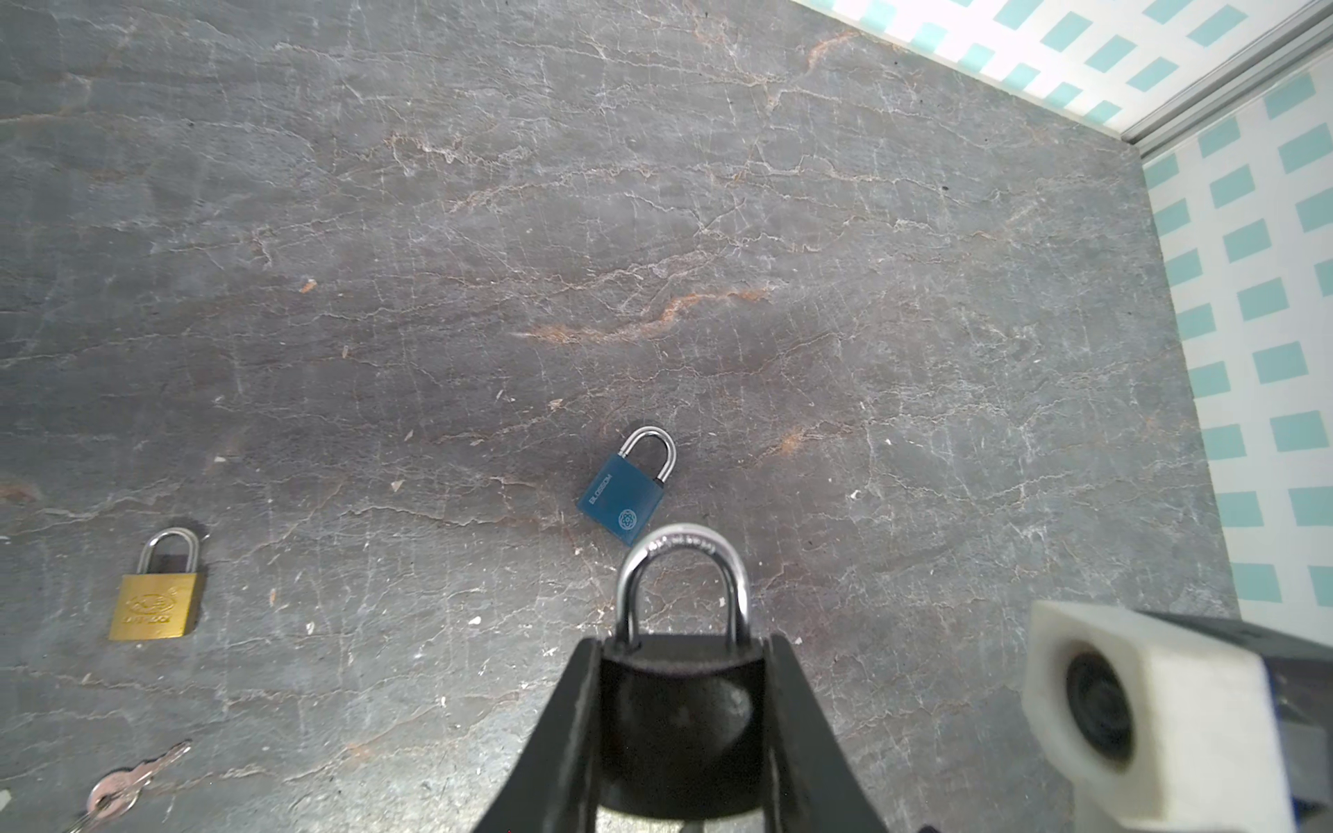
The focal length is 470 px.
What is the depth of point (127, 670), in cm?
19.6
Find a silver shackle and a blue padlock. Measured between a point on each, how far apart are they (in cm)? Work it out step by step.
Silver shackle: at (677, 536), depth ~ 8.9 cm
Blue padlock: at (622, 495), depth ~ 25.6 cm
Difference in the image plane ~ 3.8 cm
Depth difference = 25.6 - 8.9 = 16.7 cm
Distance = sqrt(difference in the image plane**2 + depth difference**2) = sqrt(3.8**2 + 16.7**2) = 17.1 cm
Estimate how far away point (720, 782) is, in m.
0.077
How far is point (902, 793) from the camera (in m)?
0.274
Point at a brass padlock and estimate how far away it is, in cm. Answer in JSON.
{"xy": [155, 605], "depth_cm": 19.5}
